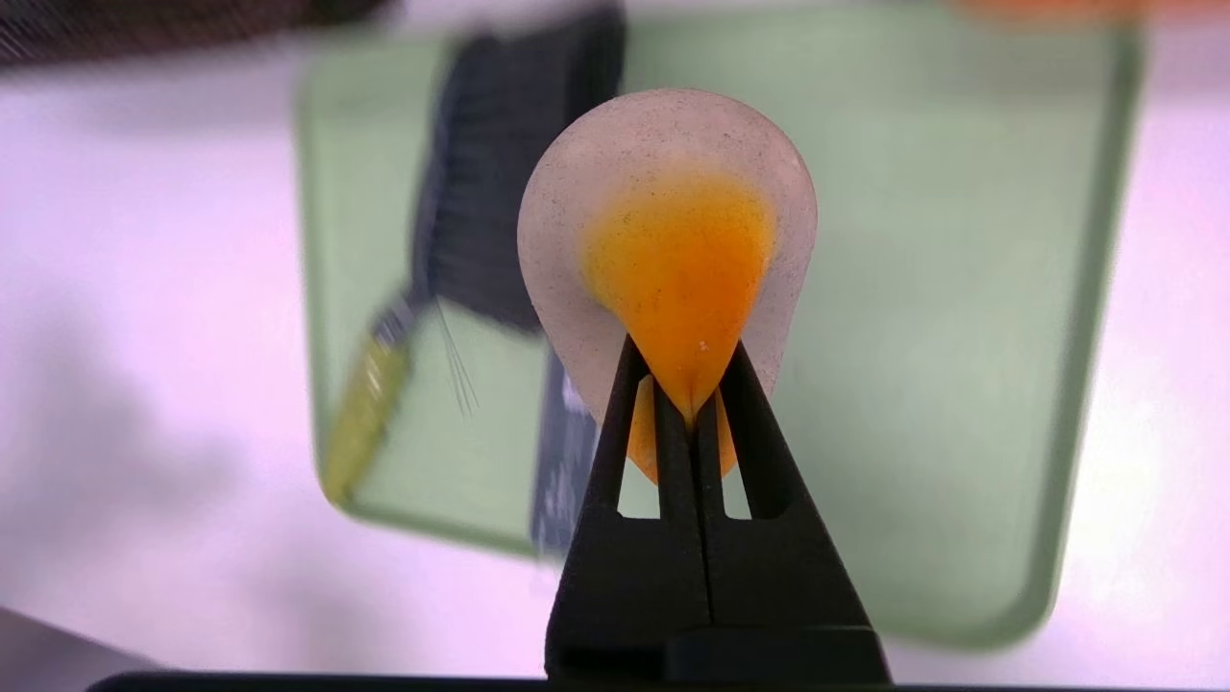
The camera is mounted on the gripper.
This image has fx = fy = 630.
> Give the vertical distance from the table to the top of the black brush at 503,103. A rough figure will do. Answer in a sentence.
It reaches 6 cm.
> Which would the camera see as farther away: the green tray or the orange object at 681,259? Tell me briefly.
Looks like the green tray.
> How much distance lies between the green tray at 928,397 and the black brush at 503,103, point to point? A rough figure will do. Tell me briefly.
~22 cm
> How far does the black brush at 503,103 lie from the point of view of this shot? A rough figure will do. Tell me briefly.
About 25 cm from the camera.
